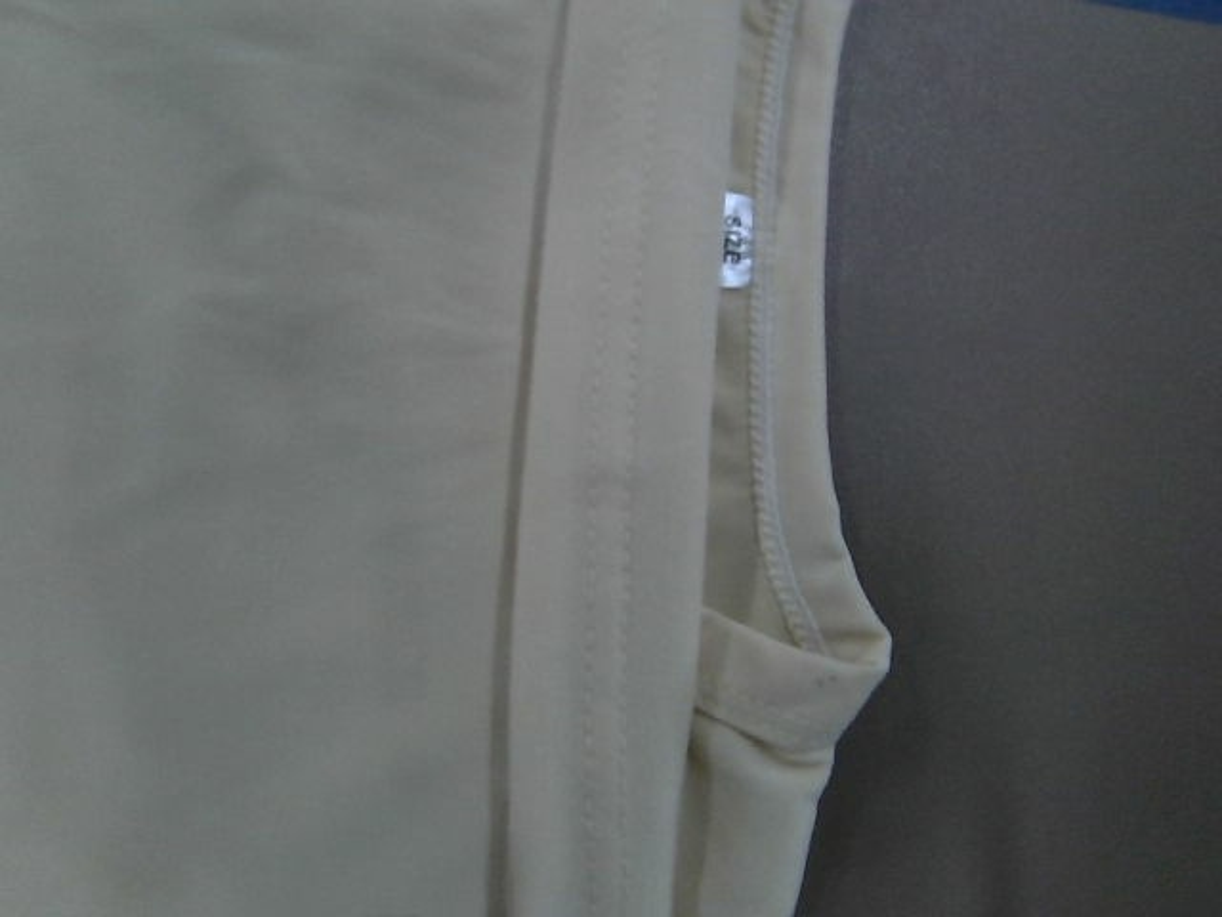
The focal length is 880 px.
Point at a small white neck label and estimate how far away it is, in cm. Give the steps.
Position in the image: (734, 241)
Edge pixels: (736, 289), (740, 194)
Span in the image = √((740 − 736)² + (289 − 194)²) = 95 px
True span ≈ 2.0 cm
Distance = focal length × true span ÷ span in the image = 880 × 2.0 ÷ 95 = 18.5 cm
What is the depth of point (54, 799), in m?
0.156
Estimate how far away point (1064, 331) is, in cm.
18.4
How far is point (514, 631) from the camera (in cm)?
16.2
